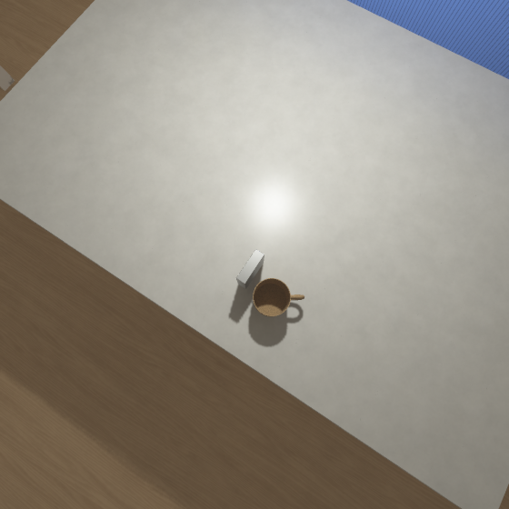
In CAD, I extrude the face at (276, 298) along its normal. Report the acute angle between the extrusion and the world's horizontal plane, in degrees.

90 deg.

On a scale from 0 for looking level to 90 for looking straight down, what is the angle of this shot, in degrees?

77 deg.

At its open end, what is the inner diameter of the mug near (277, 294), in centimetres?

8.5 centimeters.

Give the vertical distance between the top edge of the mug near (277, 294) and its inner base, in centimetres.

7.3 centimeters.

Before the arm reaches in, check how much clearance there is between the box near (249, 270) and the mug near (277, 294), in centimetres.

2.2 centimeters.

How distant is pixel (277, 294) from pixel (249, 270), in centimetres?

13.0 centimeters.

